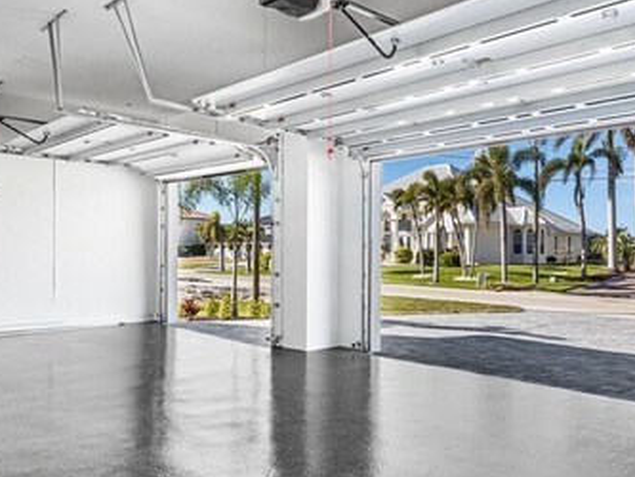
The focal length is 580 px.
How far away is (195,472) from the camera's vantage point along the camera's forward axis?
3.56m

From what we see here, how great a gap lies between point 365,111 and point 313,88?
34.7 inches

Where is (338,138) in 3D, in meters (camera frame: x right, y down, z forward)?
(0.30, -1.38, 8.02)

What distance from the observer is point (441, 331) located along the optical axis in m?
10.9

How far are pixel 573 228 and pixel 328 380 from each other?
686 inches

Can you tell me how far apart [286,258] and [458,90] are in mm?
3628

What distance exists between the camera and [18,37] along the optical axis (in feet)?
20.8

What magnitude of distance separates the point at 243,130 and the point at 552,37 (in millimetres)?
5266

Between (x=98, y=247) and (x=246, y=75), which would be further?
(x=98, y=247)

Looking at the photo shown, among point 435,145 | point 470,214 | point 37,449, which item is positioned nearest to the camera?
point 37,449

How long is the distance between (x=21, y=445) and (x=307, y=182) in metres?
4.95

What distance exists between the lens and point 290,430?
14.6 feet

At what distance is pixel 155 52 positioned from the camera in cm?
671

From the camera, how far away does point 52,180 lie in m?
9.93

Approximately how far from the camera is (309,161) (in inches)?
318

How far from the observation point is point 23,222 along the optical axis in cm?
955

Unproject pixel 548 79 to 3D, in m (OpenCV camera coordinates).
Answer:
(2.07, -1.42, 5.15)

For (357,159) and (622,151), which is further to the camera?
(622,151)

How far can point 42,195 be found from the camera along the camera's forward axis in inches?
386

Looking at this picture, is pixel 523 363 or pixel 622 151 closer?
pixel 523 363

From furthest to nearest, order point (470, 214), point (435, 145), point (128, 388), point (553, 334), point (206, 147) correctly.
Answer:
point (470, 214), point (553, 334), point (206, 147), point (435, 145), point (128, 388)

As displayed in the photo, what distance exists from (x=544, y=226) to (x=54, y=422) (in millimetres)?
20334

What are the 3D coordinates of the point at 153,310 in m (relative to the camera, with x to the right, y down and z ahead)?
(-3.11, 1.37, 11.19)
